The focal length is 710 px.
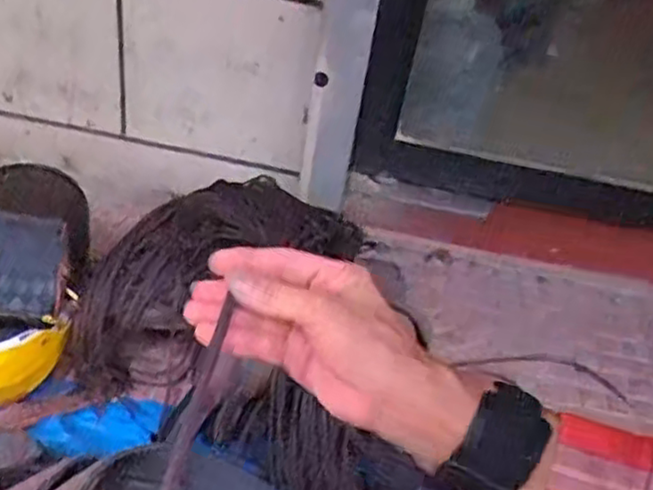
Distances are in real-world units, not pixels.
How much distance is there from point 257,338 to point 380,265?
0.75 m

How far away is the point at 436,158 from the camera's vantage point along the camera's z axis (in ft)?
4.83

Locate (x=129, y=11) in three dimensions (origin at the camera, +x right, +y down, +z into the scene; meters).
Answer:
(-0.317, -0.376, 1.129)

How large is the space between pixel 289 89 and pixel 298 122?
2.90 inches

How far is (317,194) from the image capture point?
1.40 m

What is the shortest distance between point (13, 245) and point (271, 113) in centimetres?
48.8

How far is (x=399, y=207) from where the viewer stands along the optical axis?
134.4 centimetres

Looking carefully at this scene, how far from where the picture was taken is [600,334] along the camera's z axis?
144.6 centimetres

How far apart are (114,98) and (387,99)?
1.584 ft

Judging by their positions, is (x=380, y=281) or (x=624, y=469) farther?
(x=380, y=281)

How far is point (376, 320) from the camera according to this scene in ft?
1.18

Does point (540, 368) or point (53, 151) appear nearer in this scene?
point (540, 368)

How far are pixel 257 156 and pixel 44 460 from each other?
67.0 cm

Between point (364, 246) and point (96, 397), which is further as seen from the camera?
point (364, 246)

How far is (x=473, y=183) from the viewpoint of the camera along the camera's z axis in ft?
5.00

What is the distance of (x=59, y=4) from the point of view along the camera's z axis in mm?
1135

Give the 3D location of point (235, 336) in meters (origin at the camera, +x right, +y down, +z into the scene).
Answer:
(-0.052, 0.052, 0.398)

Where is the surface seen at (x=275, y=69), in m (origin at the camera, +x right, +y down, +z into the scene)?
(-0.082, -0.279, 1.126)

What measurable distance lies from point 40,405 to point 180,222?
31.9cm

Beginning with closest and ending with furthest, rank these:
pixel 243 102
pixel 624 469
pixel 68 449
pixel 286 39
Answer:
pixel 624 469
pixel 68 449
pixel 286 39
pixel 243 102

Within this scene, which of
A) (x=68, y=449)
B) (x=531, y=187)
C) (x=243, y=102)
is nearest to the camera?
(x=68, y=449)

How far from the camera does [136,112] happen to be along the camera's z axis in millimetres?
1258

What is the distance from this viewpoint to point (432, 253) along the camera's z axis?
4.500 feet
